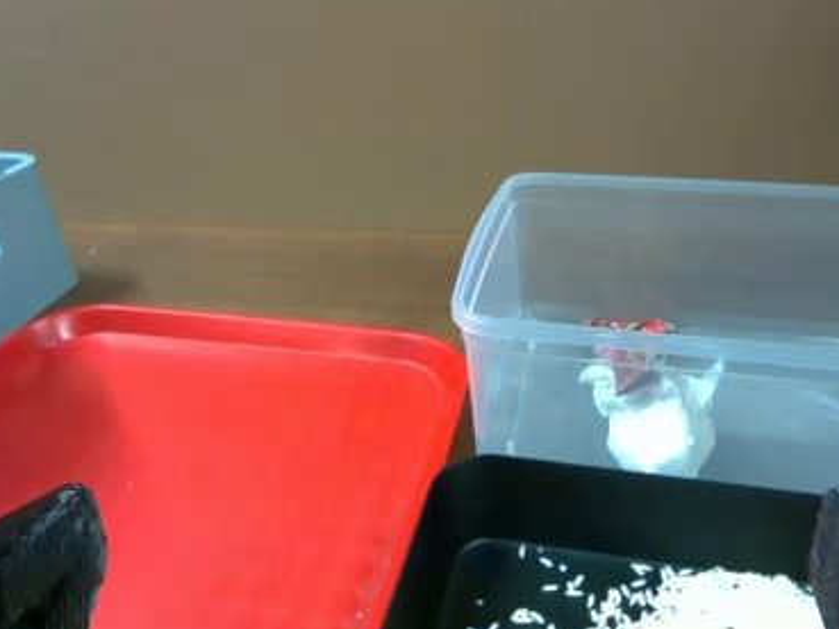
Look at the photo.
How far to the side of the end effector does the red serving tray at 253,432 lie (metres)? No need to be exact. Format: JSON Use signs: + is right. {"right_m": -0.11}
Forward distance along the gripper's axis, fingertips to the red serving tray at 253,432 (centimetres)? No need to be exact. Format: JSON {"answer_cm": 25}
